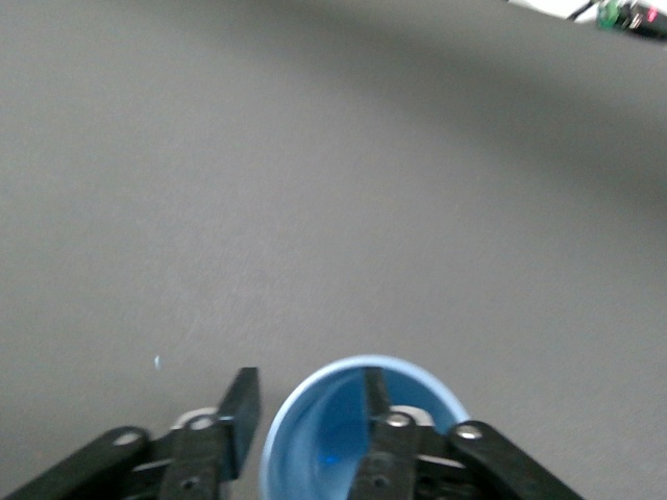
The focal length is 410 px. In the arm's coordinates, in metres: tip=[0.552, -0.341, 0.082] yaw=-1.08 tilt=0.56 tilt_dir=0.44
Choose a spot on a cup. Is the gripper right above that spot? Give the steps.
Cup: pixel (316, 445)
Going straight down, the gripper lands at: (312, 410)
Offset right in the image ≈ 0.002 m
Offset up in the image ≈ -0.013 m
Image right, in the arm's axes = (cos(yaw), sin(yaw)) = (cos(-1.08), sin(-1.08)) = (0.471, -0.882)
Image up, in the arm's axes = (-sin(yaw), cos(yaw)) = (0.882, 0.471)
Move = offset right × image right + offset up × image up = 0.002 × (0.471, -0.882) + (-0.013) × (0.882, 0.471) = (-0.011, -0.008) m
Goal = tip + move = (0.552, -0.341) + (-0.011, -0.008) = (0.541, -0.349) m
Distance to move = √((-0.011)² + (-0.008)²) = 0.014 m
Lined up (within 0.02 m)? 0.014 < 0.02, so yes
